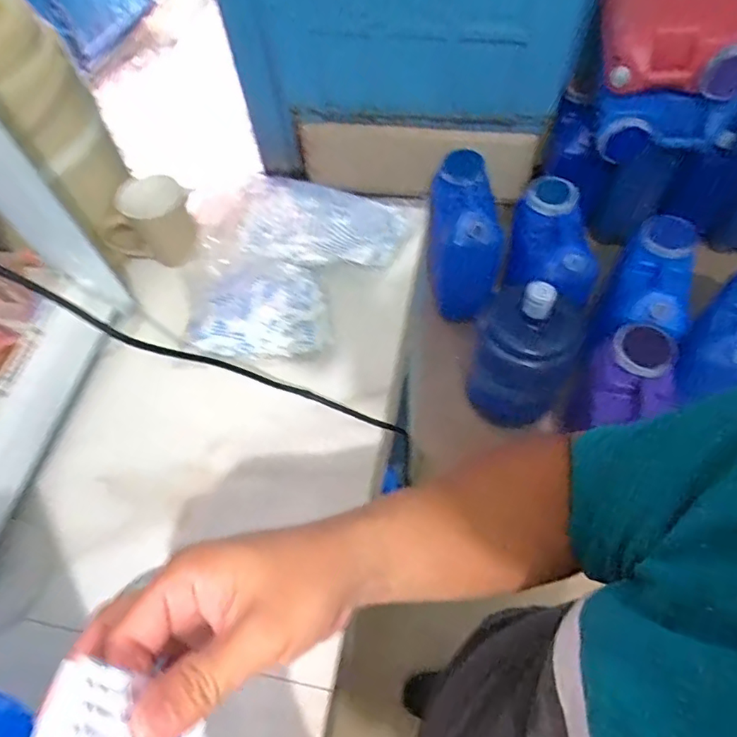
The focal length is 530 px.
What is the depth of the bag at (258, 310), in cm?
64.6
